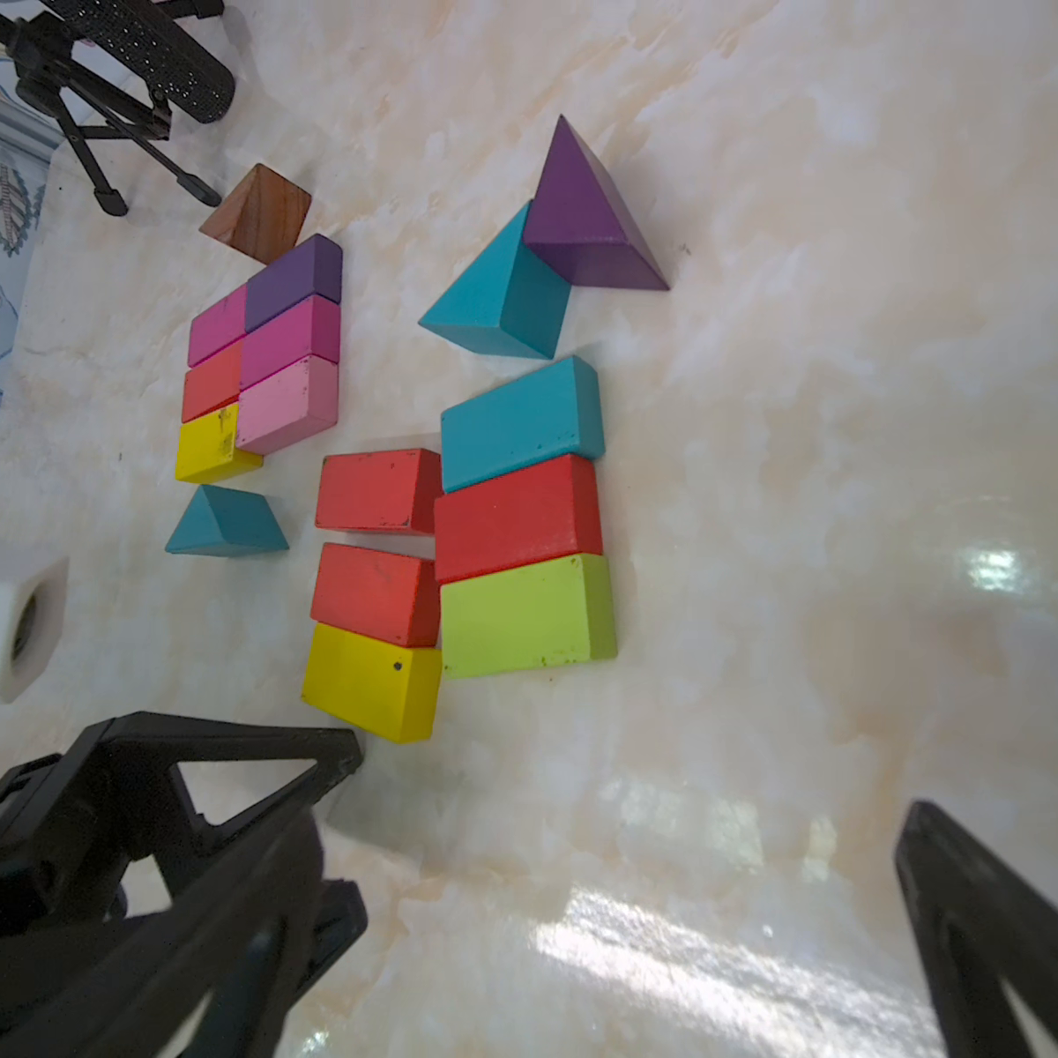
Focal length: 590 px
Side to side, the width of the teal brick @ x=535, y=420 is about 2.9 cm.
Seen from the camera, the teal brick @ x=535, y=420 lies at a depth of 19.6 cm.
